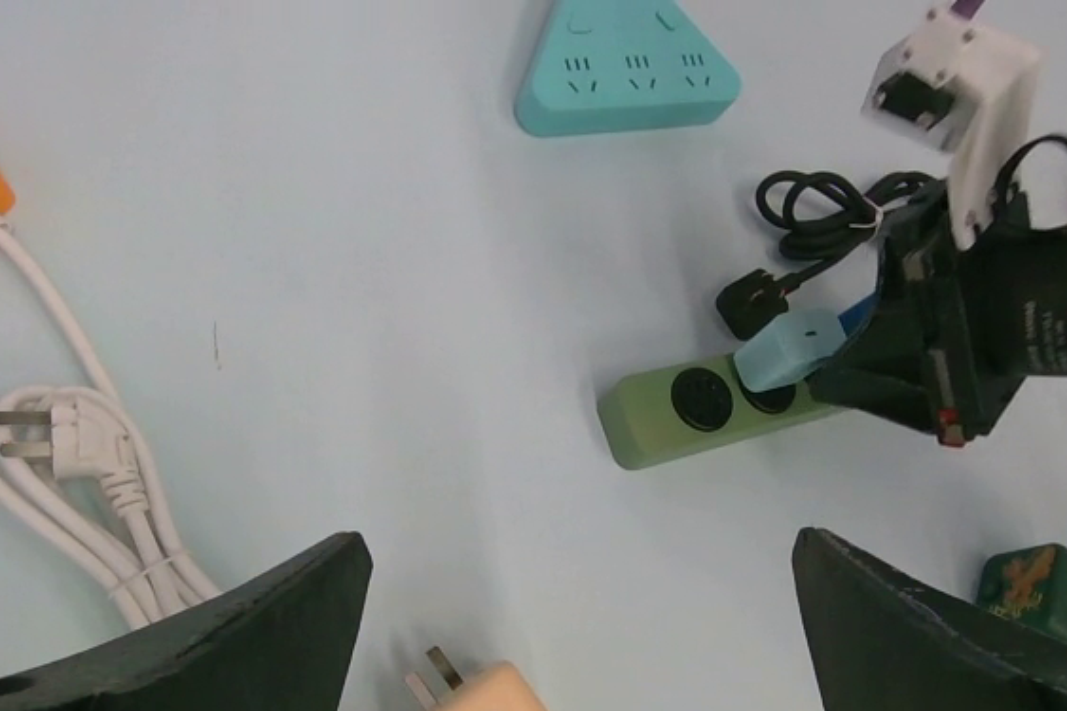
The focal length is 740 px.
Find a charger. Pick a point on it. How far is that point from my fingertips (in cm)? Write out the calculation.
Where the fingertips would meet: pixel (577, 549), depth: about 14.9 cm
Charger: pixel (793, 351), depth: about 38.0 cm
Ahead = object depth - fingertip depth = 38.0 - 14.9 = 23.1 cm
Right of the fingertips: about 10.8 cm
Down from the fingertips: about -7.4 cm
Distance = sqrt(ahead^2 + right^2 + down^2) = sqrt(23.1^2 + 10.8^2 + (-7.4)^2) = 26.6 cm
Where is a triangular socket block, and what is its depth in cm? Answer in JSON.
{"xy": [628, 72], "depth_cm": 45.6}
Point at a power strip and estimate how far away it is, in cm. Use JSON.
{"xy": [633, 433], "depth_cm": 39.1}
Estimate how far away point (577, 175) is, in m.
0.459
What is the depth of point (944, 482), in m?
0.485
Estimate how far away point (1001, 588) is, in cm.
44.8
